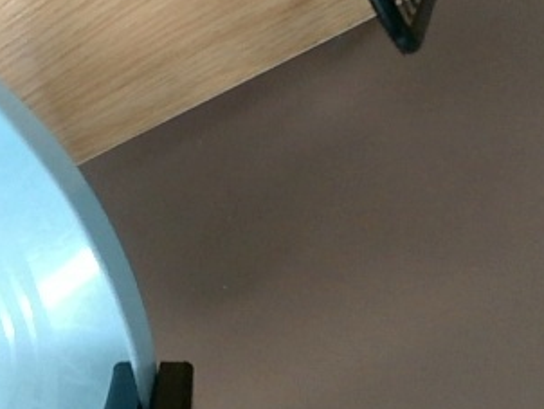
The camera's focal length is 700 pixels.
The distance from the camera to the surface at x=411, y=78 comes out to 389 mm.
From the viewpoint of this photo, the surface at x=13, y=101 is 147 mm away.
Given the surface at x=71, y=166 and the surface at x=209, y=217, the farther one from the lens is the surface at x=209, y=217.
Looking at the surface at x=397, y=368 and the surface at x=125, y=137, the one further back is the surface at x=397, y=368.
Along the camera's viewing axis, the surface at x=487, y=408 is 476 mm out.
